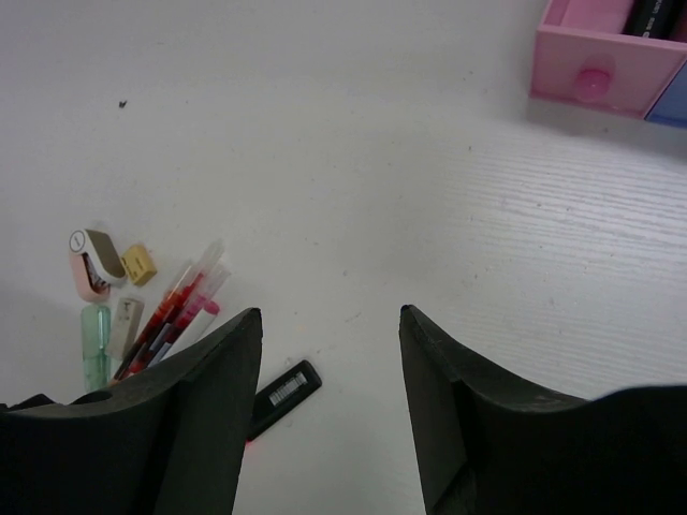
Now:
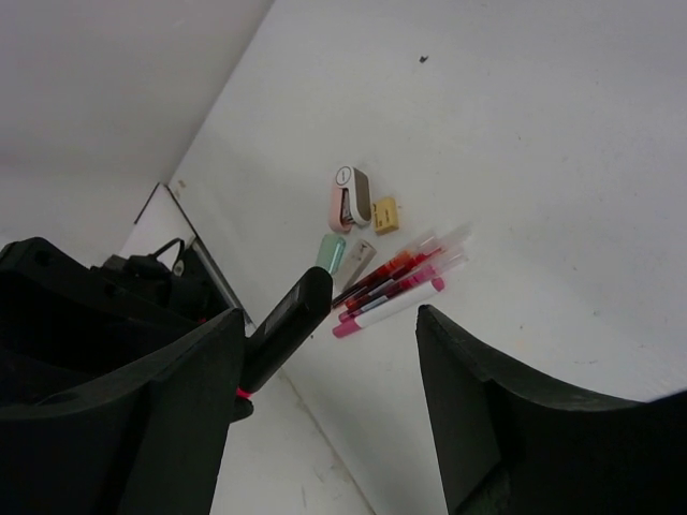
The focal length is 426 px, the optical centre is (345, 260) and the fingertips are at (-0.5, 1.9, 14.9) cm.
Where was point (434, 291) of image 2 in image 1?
[211, 316]
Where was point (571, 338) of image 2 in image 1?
[336, 302]
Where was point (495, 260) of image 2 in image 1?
[253, 263]
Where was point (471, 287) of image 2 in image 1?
[242, 296]
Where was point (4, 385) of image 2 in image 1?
out of view
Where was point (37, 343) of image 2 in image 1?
out of view
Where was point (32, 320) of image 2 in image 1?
out of view
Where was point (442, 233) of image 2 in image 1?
[198, 258]
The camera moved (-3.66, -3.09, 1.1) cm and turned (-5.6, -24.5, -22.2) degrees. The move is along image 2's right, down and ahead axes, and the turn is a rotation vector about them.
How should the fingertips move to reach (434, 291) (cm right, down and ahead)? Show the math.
Match in image 1: (211, 316)
Lens distortion: small
With the camera's turn undone = (211, 316) rotated by (5.6, 24.5, 22.2) degrees = (391, 255)
Disparity in x = 391 − 434 = -43 px
Pixels from centre = 391 − 345 = 46 px
Depth = (focal length × move right − pixels from centre × move ahead) ÷ disparity = (426 × (-3.66) − 46 × 1.1) ÷ (-43) = (-1559.16 − 50.6) ÷ (-43) = -1609.76 ÷ (-43) = 37.4 cm
Right of the camera = (x − centre x) × depth ÷ focal length = (434 − 345) × 37.4 ÷ 426 = 7.8 cm
Down from the camera = (y − centre y) × depth ÷ focal length = (291 − 260) × 37.4 ÷ 426 = 2.7 cm
From the fingertips = (right, down, depth) − fingertips = (7.8, 2.7, 37.4) − (-0.5, 1.9, 14.9) = (8.3, 0.8, 22.5) cm
Between the fingers? no
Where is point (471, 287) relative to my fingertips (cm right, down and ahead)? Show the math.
Match in image 1: (242, 296)
Lens distortion: small
With the camera's turn undone = (242, 296) rotated by (5.6, 24.5, 22.2) degrees = (425, 249)
Disparity in x = 425 − 471 = -46 px
Pixels from centre = 425 − 345 = 80 px
Depth = (focal length × move right − pixels from centre × move ahead) ÷ disparity = (426 × (-3.66) − 80 × 1.1) ÷ (-46) = (-1559.16 − 88) ÷ (-46) = -1647.16 ÷ (-46) = 35.8 cm
Right of the camera = (x − centre x) × depth ÷ focal length = (471 − 345) × 35.8 ÷ 426 = 10.6 cm
Down from the camera = (y − centre y) × depth ÷ focal length = (287 − 260) × 35.8 ÷ 426 = 2.3 cm
From the fingertips = (right, down, depth) − fingertips = (10.6, 2.3, 35.8) − (-0.5, 1.9, 14.9) = (11.1, 0.4, 20.9) cm
Between the fingers? no
